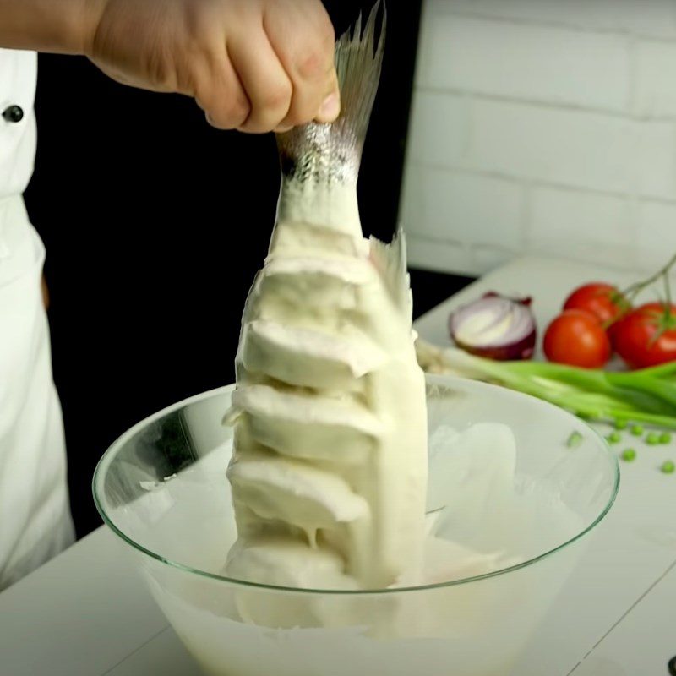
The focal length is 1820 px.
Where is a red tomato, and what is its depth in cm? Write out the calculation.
Position in the image: (577, 340)
Endpoints: (547, 329), (610, 351)
Size in pixels = √((610 − 547)² + (351 − 329)²) = 67 px
True size ≈ 5.3 cm
Distance from the camera = focal length × true size / size in pixels = 1820 × 5.3 / 67 = 144.0 cm
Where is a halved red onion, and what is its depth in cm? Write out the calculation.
Position in the image: (495, 328)
Endpoints: (449, 323), (536, 332)
Size in pixels = √((536 − 449)² + (332 − 323)²) = 87 px
True size ≈ 7.0 cm
Distance from the camera = focal length × true size / size in pixels = 1820 × 7.0 / 87 = 146.4 cm
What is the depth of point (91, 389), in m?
1.909
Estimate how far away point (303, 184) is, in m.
0.870
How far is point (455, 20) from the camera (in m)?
1.738
